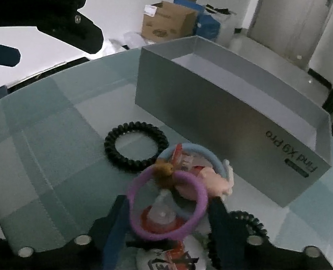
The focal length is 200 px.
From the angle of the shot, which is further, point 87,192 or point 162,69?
point 162,69

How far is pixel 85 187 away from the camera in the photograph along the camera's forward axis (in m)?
0.134

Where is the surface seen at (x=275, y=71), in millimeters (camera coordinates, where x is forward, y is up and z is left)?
(1560, 581, -968)

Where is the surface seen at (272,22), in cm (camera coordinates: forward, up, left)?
(189.5, 136.5, -123.5)

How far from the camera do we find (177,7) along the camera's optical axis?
102.6 cm

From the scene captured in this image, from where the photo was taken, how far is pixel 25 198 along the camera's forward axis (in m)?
0.115

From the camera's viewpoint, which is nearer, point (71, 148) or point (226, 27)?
point (71, 148)

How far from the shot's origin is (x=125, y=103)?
20.8cm

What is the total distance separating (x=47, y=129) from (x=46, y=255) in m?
0.133

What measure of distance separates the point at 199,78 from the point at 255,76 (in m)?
0.099

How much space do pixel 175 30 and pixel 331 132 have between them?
103.2cm

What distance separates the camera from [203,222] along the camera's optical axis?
128mm

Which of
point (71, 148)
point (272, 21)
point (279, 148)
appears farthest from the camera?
point (272, 21)

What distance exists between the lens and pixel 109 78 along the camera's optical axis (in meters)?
0.235

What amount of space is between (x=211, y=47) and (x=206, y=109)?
0.359 feet

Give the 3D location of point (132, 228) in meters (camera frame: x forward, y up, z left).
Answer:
(0.109, -0.054, 0.021)

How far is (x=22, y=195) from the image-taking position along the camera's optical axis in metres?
0.116

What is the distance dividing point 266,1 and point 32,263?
8.854ft

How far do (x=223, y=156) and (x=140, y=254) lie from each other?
0.342ft

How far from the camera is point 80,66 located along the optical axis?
9.65 inches

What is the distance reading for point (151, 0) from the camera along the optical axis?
3.418 ft

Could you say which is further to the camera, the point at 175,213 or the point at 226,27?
the point at 226,27

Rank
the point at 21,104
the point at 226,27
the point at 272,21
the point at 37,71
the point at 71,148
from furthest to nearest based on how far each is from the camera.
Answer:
the point at 272,21 → the point at 226,27 → the point at 37,71 → the point at 21,104 → the point at 71,148
